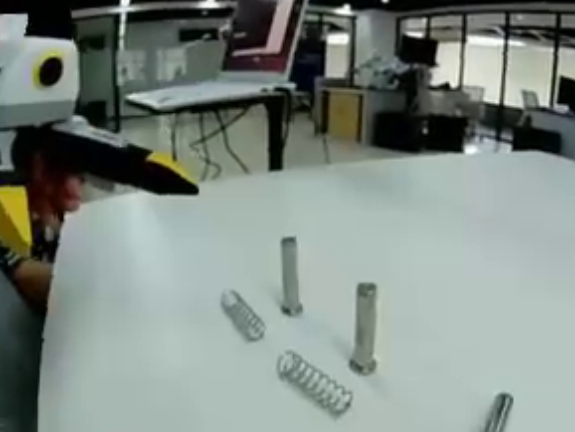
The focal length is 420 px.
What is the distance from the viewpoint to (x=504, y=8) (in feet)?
14.969

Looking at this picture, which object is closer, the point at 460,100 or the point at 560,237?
the point at 560,237

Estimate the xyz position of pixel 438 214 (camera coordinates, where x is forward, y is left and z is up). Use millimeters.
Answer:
(522, -195, 5)

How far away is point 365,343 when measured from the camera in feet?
0.782

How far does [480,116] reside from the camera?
517.2cm

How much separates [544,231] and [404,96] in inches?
197.38

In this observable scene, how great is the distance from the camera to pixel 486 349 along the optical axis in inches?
9.74

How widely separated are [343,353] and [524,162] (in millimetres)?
859

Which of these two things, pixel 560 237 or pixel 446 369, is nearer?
pixel 446 369

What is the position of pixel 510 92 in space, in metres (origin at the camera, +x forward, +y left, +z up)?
(4.912, -2.896, 1.741)

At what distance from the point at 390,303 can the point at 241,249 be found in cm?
17.3

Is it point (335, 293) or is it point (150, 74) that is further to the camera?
point (150, 74)

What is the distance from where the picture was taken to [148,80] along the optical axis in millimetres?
5369

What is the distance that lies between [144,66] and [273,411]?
5928 mm

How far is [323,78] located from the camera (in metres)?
5.493

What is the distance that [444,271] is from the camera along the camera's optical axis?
14.27 inches

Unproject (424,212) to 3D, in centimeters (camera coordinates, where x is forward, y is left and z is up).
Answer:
(53.0, -17.8, 0.7)

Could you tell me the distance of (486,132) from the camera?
5087 millimetres

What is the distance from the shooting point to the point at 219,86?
80.2 cm

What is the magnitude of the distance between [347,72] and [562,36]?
2.945 meters

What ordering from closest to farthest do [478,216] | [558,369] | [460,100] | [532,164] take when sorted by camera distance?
[558,369] → [478,216] → [532,164] → [460,100]

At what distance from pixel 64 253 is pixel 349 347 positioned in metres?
0.355

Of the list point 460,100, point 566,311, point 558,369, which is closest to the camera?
point 558,369
